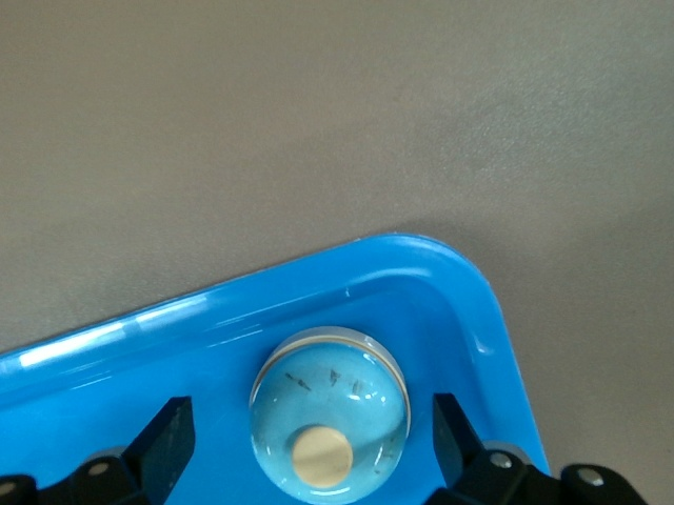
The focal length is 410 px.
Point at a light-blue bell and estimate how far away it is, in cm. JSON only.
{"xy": [329, 416], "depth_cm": 13.7}
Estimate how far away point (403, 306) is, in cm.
16.9
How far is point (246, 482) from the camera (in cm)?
18.0
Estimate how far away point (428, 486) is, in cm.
17.6
